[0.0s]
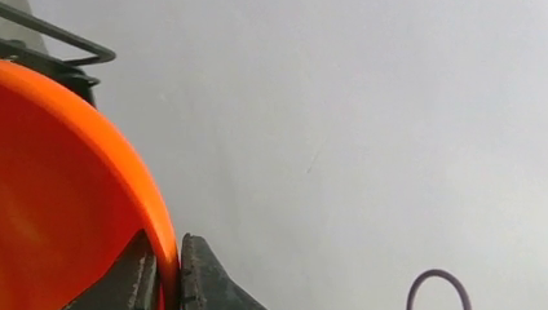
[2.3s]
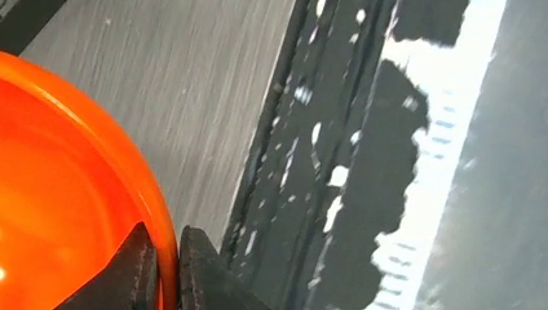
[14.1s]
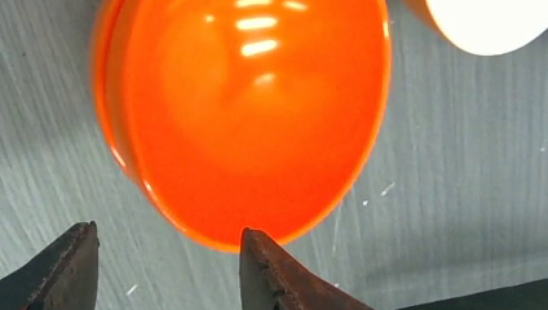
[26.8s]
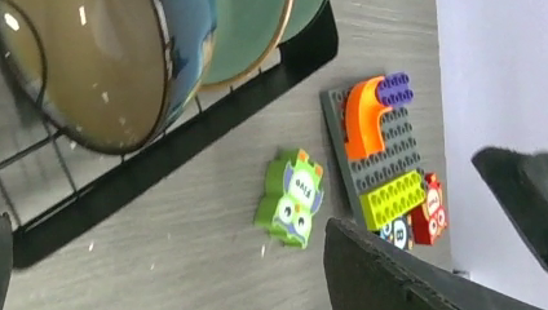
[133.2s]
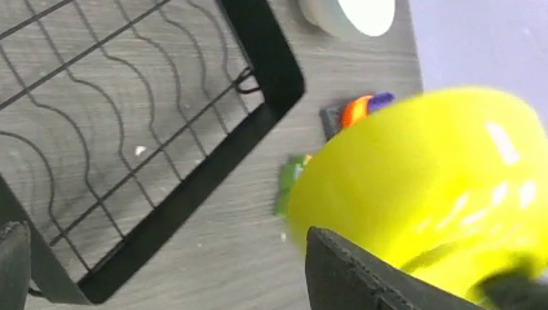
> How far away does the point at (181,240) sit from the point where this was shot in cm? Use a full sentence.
Along the camera's viewing axis, the point at (181,240) is 45.4 cm out.
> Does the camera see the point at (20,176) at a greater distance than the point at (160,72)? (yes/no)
no
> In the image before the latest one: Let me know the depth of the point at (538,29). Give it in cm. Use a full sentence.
The camera depth at the point at (538,29) is 68.1 cm.
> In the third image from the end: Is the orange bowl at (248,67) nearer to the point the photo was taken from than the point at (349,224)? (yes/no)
yes
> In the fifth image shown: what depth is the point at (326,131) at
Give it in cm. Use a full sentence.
In camera coordinates, the point at (326,131) has a depth of 63.3 cm.
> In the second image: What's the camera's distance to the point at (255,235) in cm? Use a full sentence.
The distance from the camera to the point at (255,235) comes out to 40.1 cm.
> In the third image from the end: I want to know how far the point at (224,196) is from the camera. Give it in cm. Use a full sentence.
The picture puts the point at (224,196) at a depth of 21.1 cm.
